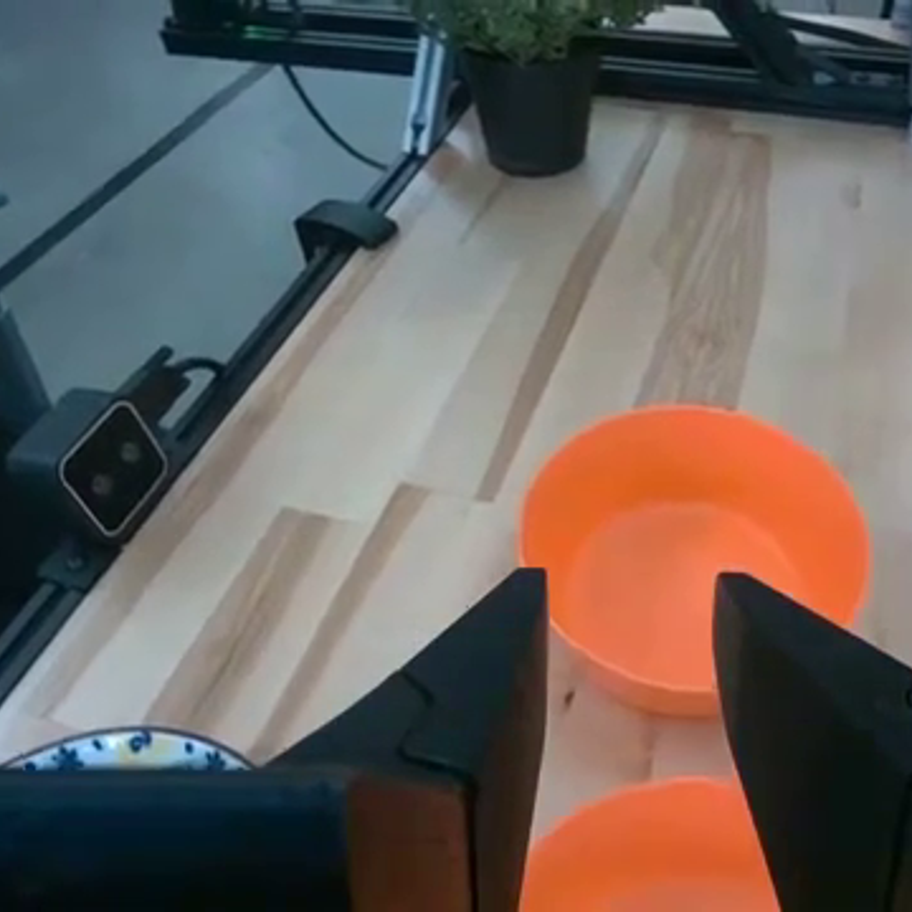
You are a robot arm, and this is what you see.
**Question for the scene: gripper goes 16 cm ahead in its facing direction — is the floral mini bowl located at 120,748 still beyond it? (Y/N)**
N

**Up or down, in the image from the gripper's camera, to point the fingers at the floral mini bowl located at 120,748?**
Down

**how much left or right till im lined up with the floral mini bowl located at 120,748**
Left by 13.3 cm

